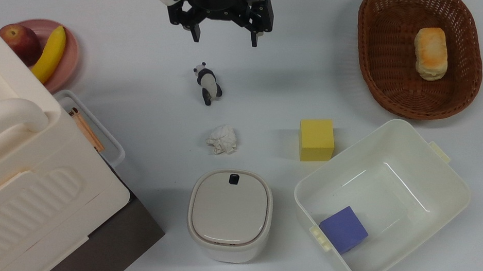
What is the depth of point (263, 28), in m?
0.675
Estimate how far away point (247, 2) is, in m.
0.636
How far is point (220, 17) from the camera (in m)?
0.663
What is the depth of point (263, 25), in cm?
66.9
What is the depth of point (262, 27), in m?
0.682
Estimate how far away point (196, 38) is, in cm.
71.9
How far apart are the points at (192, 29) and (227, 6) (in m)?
0.111
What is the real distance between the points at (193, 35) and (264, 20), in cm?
12.5
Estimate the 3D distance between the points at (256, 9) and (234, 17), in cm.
3.4
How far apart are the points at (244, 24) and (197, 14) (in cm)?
6.7
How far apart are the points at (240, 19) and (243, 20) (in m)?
0.006
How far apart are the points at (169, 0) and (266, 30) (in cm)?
17.7
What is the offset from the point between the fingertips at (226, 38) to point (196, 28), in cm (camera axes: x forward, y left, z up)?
-1.5, 4.4, 1.3
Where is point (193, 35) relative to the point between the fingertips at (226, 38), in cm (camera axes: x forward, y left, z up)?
-1.9, 4.9, 0.1
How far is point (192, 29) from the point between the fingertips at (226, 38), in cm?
5.8
